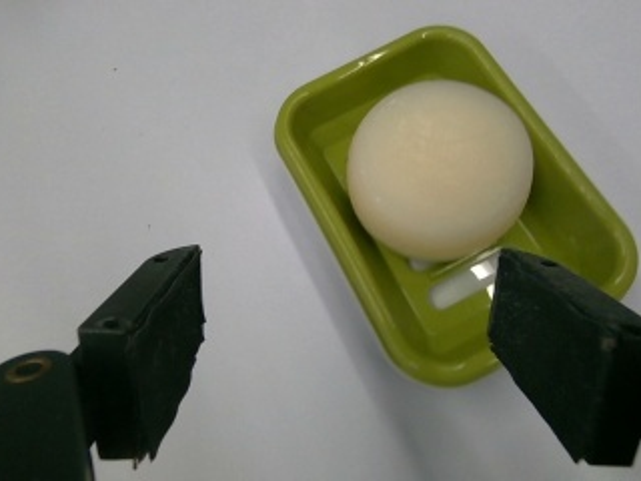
3 centimeters of clearance, enough for the round cream soap? Write 1 for yes and 0 for no.
0
How much distance separates the camera from the round cream soap (cm)? Reply in plain English.
Relative to the camera, the round cream soap sits at a depth of 14.8 centimeters.
Give me the depth of the green soap dish. Report lengths in cm. Reply in plain English.
The green soap dish has a depth from the camera of 19.0 centimeters.
